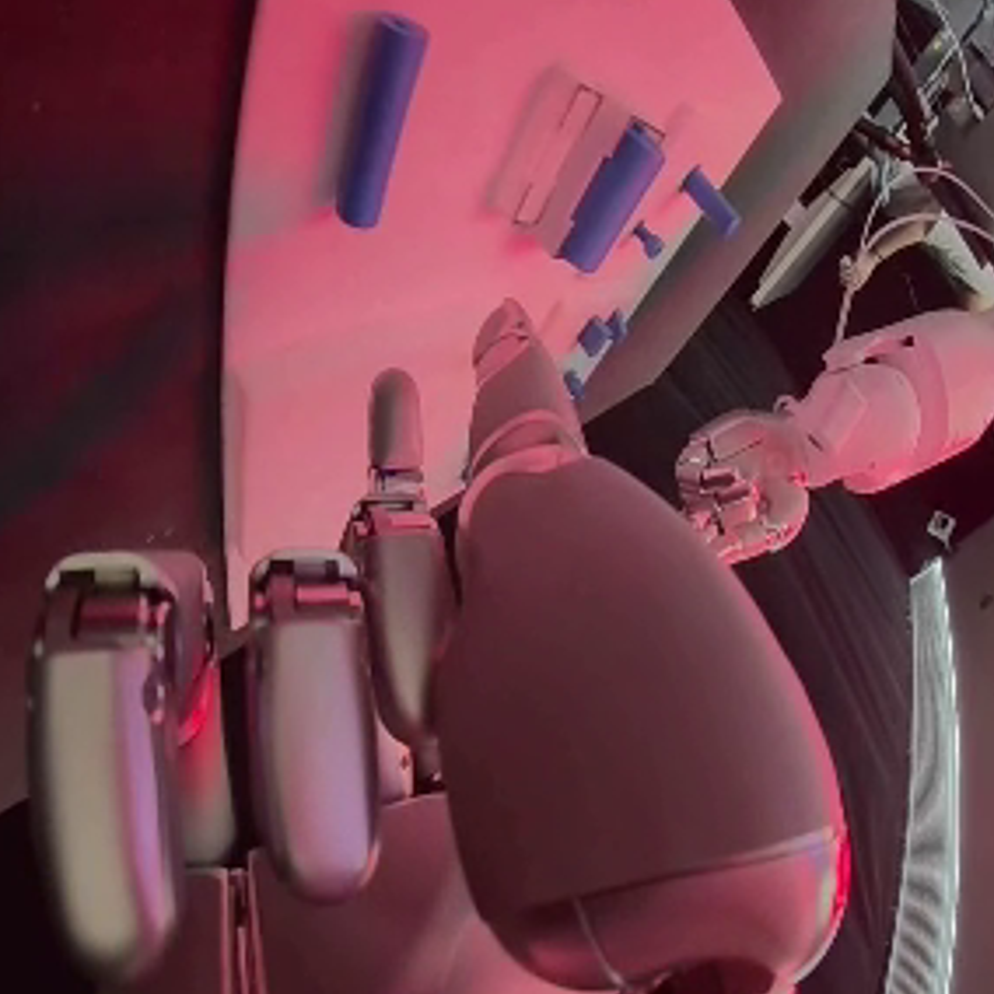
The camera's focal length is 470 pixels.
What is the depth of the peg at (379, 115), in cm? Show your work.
True size ≈ 4.9 cm
Opposite edges: (355, 225), (402, 16)
Apparent size = √((402 - 355)² + (225 - 16)²) = 214 px
Depth = focal length × true size / apparent size = 470 × 4.9 / 214 = 10.8 cm
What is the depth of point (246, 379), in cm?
16.1
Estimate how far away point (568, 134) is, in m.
0.16
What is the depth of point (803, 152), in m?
0.42
